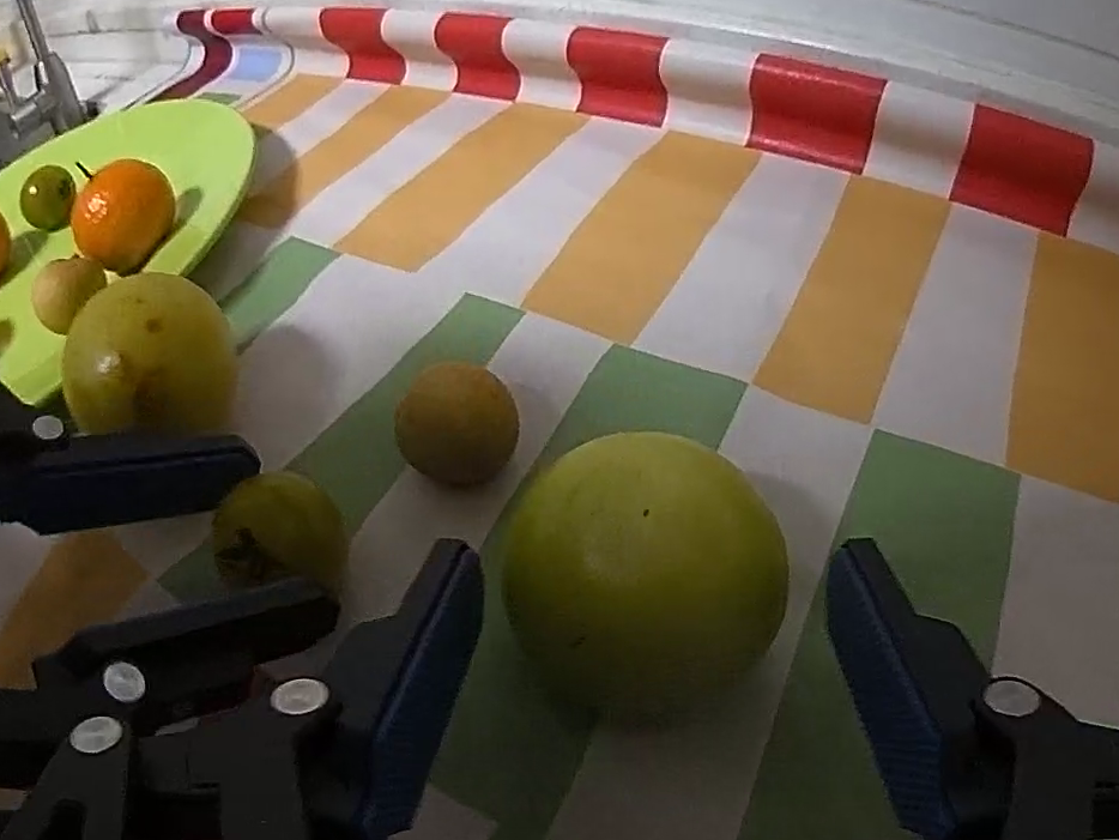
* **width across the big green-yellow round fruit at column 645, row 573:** 46 millimeters
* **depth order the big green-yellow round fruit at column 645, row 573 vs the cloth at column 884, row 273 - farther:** the cloth
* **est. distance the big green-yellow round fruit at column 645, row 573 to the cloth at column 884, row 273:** 143 millimeters
